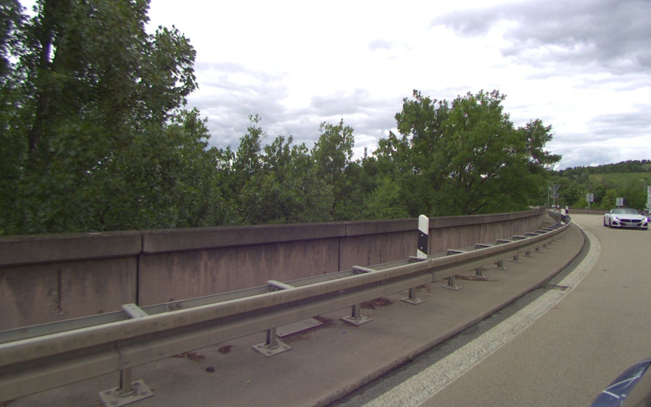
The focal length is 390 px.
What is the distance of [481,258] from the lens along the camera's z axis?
21.4 ft

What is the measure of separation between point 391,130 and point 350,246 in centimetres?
2091

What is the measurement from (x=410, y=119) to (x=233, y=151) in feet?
35.9

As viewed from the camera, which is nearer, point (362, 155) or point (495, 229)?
point (495, 229)

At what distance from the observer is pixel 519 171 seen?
22.0 meters

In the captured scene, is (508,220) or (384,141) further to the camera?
(384,141)

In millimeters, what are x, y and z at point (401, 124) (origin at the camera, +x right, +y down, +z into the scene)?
(4228, -4282, 22033)

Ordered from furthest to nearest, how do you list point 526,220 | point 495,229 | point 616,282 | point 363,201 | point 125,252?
point 363,201
point 526,220
point 495,229
point 616,282
point 125,252

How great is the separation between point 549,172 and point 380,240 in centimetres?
2127

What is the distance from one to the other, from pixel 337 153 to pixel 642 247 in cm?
1310

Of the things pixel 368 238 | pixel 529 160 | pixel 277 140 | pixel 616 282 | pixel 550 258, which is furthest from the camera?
pixel 529 160

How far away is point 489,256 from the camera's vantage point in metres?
6.88

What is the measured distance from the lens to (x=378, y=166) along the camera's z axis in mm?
23126

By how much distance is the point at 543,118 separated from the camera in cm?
2495

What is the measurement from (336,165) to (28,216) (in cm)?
1958

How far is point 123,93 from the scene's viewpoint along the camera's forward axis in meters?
4.35

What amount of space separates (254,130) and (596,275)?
43.8ft

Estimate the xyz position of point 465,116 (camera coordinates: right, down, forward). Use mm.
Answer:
(7508, -4485, 21261)

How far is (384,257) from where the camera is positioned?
22.3ft

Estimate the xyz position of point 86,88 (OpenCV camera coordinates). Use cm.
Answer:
(-276, -127, 431)

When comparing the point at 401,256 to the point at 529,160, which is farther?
the point at 529,160

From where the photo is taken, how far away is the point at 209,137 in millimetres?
17716

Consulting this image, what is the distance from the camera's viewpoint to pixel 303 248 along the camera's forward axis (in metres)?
5.27
